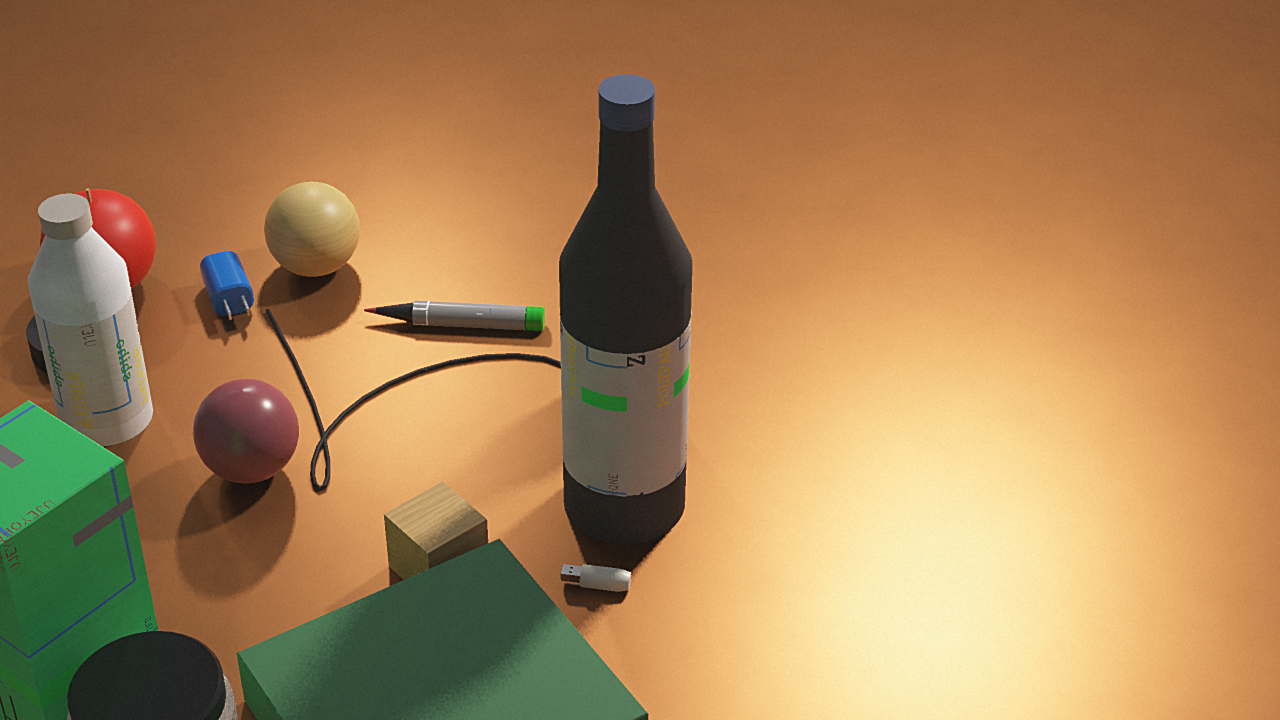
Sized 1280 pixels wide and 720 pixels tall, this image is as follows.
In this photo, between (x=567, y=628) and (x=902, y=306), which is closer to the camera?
(x=567, y=628)

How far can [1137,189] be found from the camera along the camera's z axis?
156.2 cm

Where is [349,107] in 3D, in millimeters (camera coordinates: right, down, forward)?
(-230, -200, 1641)

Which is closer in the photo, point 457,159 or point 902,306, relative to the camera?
point 902,306

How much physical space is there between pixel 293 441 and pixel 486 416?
0.443 feet

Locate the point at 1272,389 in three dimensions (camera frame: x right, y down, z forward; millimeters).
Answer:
(423, 20, 1382)

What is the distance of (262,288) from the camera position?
1458mm

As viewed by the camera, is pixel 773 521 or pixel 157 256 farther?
pixel 157 256

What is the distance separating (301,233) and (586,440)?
0.317 metres

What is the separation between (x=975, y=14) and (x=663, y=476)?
69.4 cm

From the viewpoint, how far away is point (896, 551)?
126.0cm

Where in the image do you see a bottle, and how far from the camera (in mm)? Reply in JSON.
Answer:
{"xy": [88, 326], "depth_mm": 1267}

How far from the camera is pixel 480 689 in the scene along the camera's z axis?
1.119m

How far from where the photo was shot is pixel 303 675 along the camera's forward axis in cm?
112.5

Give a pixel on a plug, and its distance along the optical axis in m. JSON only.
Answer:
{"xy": [227, 283], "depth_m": 1.420}

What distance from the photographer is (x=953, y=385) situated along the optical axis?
54.41 inches

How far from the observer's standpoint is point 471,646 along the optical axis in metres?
1.143

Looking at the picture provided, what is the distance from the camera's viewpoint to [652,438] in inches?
47.76

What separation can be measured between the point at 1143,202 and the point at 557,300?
0.452m
